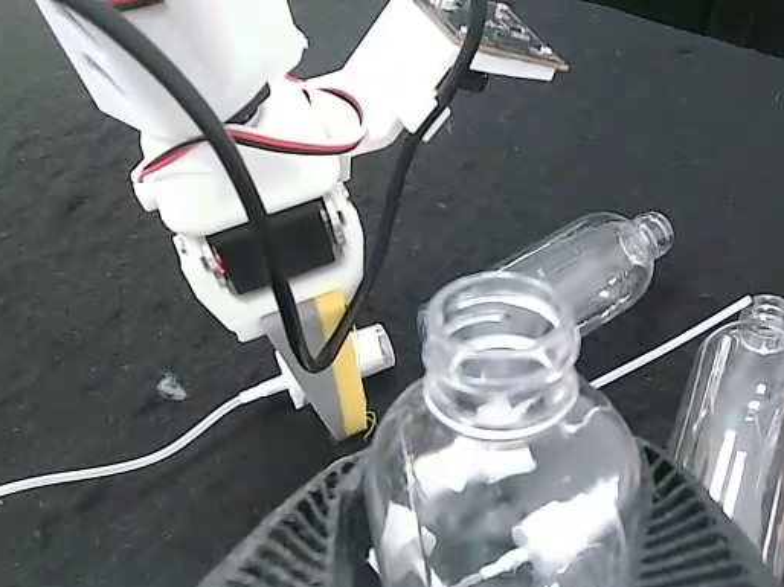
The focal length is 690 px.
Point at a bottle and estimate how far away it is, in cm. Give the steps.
Location: (507, 476)
Edges: (366, 502), (639, 502)
Apparent span = 639 − 366 = 273 px
True span ≈ 4.4 cm
Depth = focal length × true span / apparent span = 690 × 4.4 / 273 = 11.1 cm
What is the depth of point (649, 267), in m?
0.284
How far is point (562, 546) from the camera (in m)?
0.106
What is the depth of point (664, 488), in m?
0.115
